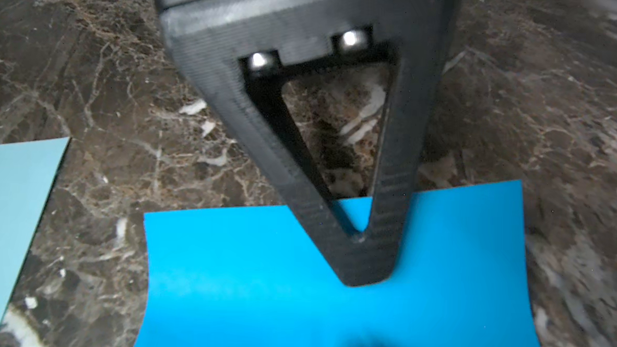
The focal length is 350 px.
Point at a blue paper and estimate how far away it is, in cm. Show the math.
Location: (251, 311)
Edge pixels: (144, 317), (528, 294)
Span in pixels = sqrt((528 - 144)^2 + (317 - 294)^2) = 385 px
Actual span: about 11.4 cm
Distance from the camera = focal length * actual span / span in pixels = 350 * 11.4 / 385 = 10.4 cm
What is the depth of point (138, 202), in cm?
13.5
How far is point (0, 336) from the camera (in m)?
0.11
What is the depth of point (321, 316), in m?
0.10
